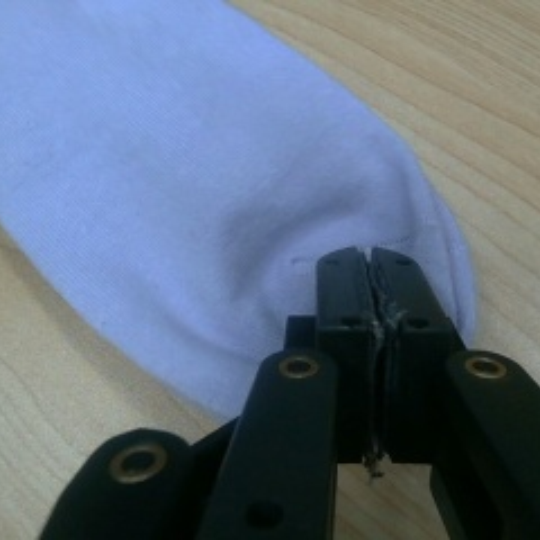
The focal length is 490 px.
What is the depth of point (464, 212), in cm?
12.6
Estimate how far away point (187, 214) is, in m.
0.101
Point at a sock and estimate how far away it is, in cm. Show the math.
Pixel: (176, 163)
Endpoints: (45, 274), (282, 44)
Span in pixels = √((282 − 45)² + (274 − 44)²) = 330 px
Actual span ≈ 8.0 cm
Depth = focal length × actual span / span in pixels = 490 × 8.0 / 330 = 11.9 cm
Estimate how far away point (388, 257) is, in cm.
9.4
